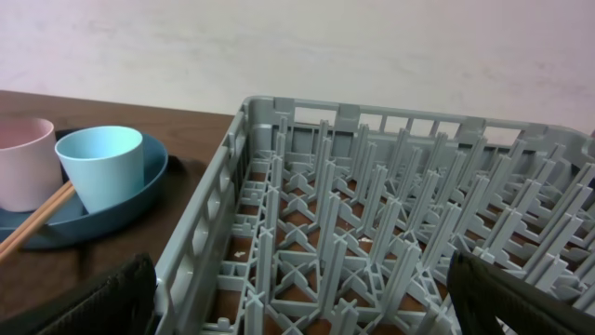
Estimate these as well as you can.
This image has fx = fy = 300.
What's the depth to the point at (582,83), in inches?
21.5 in
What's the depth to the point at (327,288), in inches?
9.5 in
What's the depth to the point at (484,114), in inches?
23.2 in
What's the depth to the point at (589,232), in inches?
13.3 in
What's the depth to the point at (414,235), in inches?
13.2 in
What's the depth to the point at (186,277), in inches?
8.1 in
